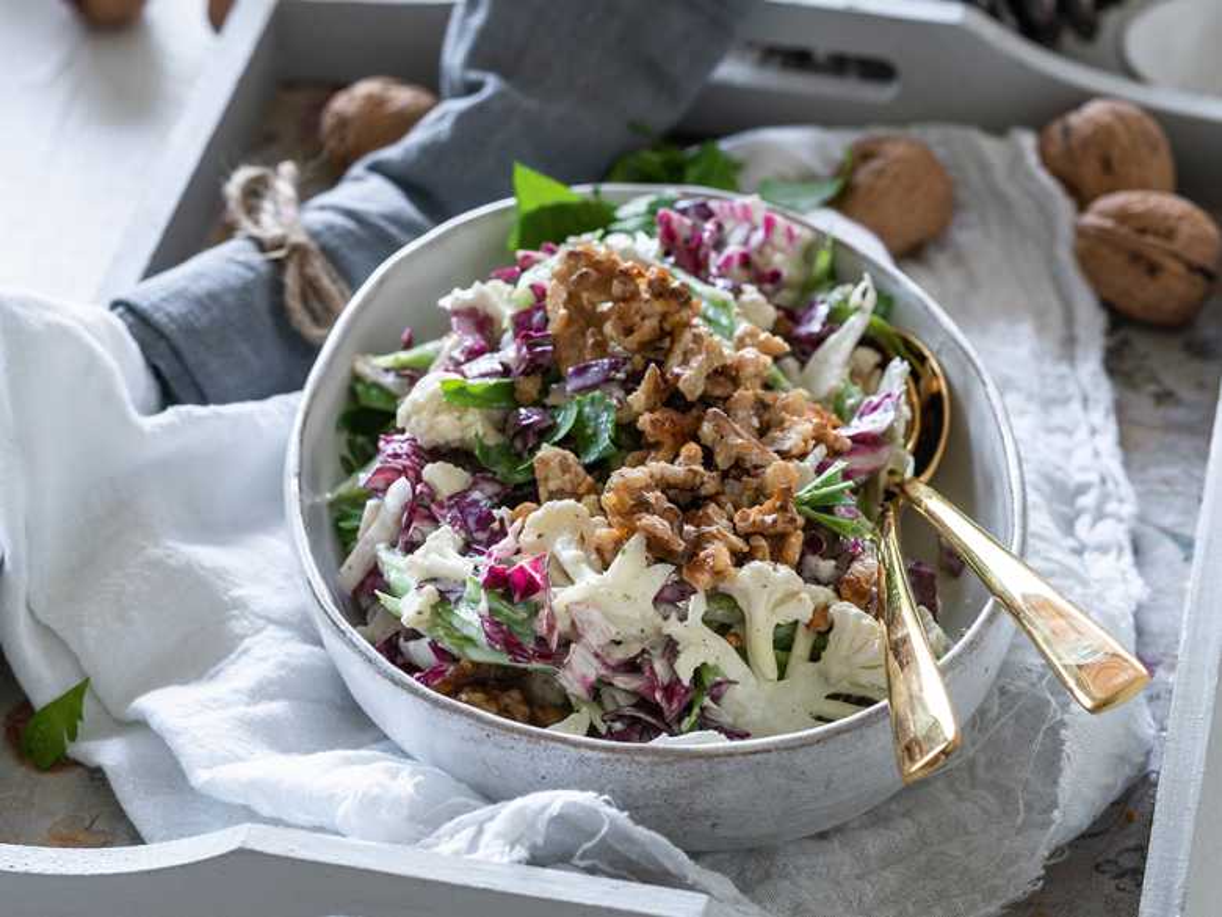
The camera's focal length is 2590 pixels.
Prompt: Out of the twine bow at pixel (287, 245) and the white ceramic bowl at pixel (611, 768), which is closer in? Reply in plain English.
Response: Of the two, the twine bow at pixel (287, 245) and the white ceramic bowl at pixel (611, 768), the one nearest the camera is the white ceramic bowl.

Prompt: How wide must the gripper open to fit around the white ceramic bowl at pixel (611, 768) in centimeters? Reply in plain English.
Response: The width of the white ceramic bowl at pixel (611, 768) is 19.0 centimeters.

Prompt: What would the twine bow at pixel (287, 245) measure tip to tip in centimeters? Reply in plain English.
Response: A ruler laid along the twine bow at pixel (287, 245) would read about 6.0 centimeters.

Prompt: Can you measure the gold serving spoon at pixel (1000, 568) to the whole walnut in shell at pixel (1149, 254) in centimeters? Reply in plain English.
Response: Measured in 3D, the distance from the gold serving spoon at pixel (1000, 568) to the whole walnut in shell at pixel (1149, 254) is 24.1 centimeters.

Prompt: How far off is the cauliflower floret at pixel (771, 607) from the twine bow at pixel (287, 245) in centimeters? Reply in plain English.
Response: The estimated distance from the cauliflower floret at pixel (771, 607) to the twine bow at pixel (287, 245) is 24.5 centimeters.

